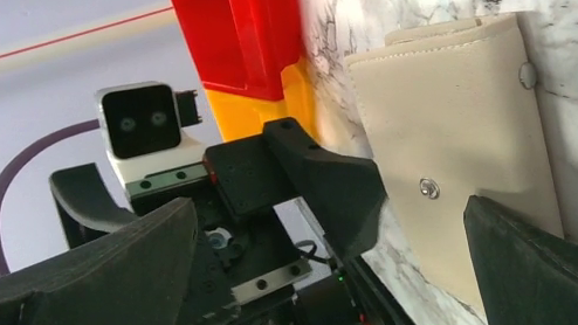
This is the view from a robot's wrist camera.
The side of the gripper that the card holder at 449,117 is on is the right.
The side of the gripper that the white pipe at 115,28 is on is the left.
Projected onto the approach axis, the distance from the fingertips to the card holder at 449,117 comes to 0.6 in.
Ignoring sideways offset, the white pipe at 115,28 is ahead of the fingertips along the gripper's pointing direction by 12.8 in.
